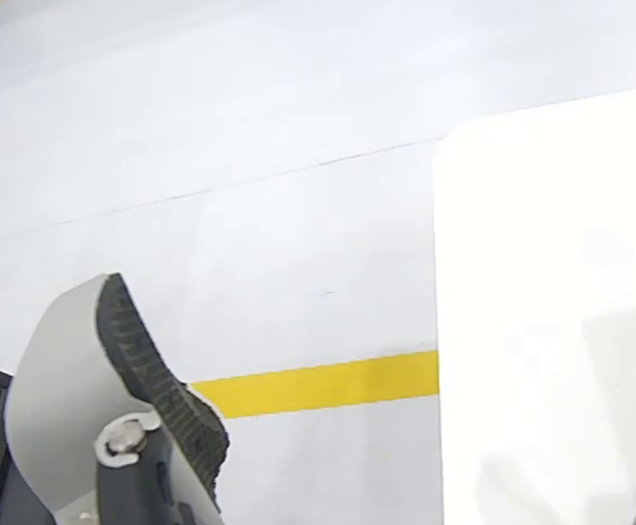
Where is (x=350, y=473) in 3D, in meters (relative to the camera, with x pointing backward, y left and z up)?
(-1.016, -0.061, -0.412)

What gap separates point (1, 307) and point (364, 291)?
44.03 inches

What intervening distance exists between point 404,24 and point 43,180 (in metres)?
1.286

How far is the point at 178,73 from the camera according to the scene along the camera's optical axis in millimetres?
1952

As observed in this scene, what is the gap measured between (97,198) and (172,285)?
19.54 inches

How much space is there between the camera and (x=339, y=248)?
1.304 m

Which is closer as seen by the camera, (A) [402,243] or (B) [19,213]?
(A) [402,243]

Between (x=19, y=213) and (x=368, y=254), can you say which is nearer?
(x=368, y=254)

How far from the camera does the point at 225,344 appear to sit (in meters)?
1.288

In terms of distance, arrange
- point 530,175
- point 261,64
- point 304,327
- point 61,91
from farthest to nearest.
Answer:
point 61,91 → point 261,64 → point 304,327 → point 530,175

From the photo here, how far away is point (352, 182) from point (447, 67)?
0.446 m

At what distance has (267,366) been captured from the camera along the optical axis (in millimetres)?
1214

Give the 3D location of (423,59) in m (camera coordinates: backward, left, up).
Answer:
(-1.533, -0.303, 0.589)

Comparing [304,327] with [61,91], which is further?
[61,91]

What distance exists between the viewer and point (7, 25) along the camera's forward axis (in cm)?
272.4

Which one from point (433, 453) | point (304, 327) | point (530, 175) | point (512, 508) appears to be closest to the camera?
point (512, 508)

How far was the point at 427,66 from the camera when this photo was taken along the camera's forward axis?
150.8 cm

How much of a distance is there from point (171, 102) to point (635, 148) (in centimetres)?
169.7

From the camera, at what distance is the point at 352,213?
1.341 meters

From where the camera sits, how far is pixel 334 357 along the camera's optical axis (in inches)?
45.81

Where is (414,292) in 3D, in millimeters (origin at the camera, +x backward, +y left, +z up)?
(-1165, -214, -66)

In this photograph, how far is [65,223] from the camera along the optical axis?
1.753 metres

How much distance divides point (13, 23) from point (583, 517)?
3137mm
